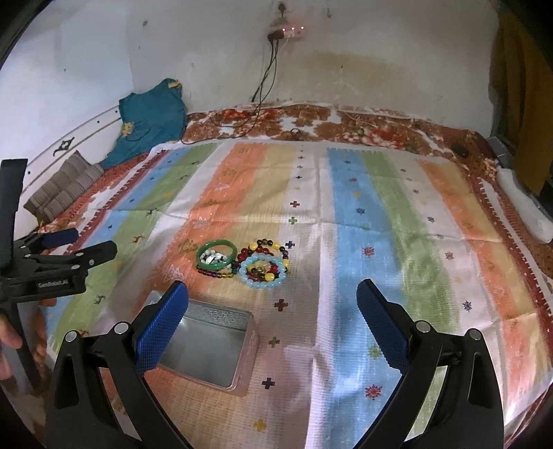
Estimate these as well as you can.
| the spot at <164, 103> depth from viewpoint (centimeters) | 89.3 |
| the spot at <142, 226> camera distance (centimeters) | 42.3 |
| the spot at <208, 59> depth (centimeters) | 79.8 |
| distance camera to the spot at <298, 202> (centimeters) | 45.3 |
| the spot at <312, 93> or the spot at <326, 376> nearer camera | spot at <326, 376> |
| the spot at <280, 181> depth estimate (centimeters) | 52.6 |
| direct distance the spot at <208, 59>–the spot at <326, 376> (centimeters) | 125.6 |
